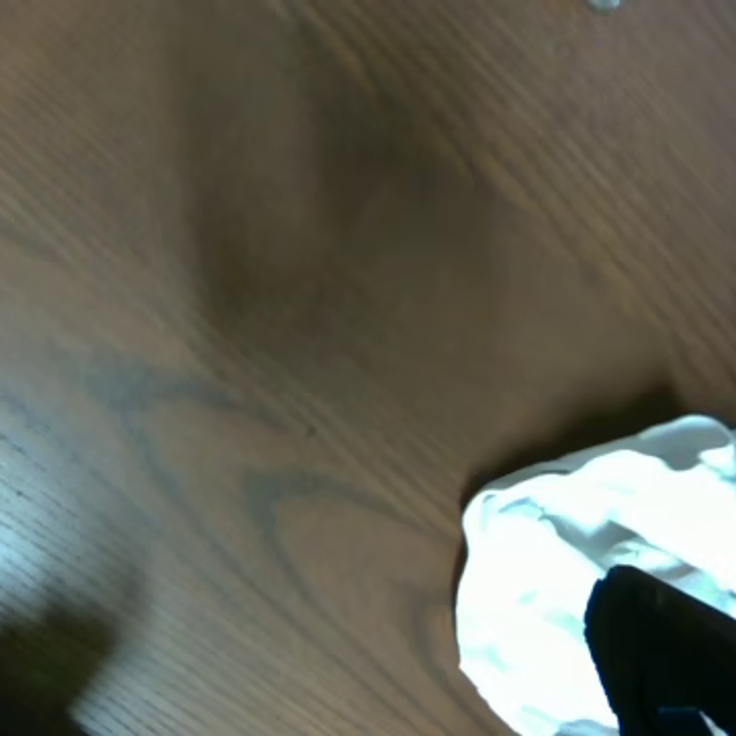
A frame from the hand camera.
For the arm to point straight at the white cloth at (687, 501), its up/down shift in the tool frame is 142 mm down.
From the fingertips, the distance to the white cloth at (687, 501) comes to 331 mm.
